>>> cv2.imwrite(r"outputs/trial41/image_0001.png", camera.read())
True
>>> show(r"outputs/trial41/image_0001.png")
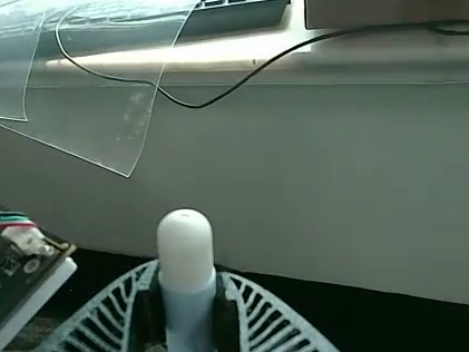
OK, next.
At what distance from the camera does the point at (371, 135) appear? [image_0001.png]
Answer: It's about 15.6 in away.
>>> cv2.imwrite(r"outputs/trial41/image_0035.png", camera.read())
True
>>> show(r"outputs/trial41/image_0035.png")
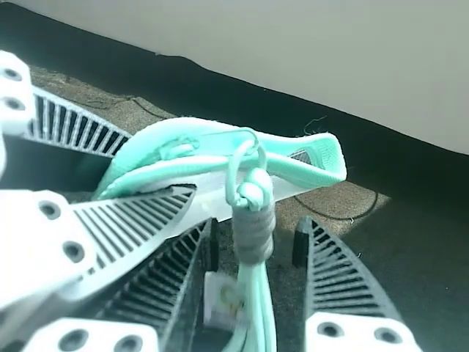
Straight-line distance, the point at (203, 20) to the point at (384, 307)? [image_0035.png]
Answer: It comes to 16.0 in.
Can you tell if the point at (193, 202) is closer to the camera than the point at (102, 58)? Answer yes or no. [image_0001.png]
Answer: No
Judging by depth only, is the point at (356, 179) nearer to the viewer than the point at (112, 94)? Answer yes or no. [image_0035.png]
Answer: Yes
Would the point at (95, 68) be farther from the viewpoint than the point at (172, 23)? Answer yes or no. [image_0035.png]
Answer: Yes
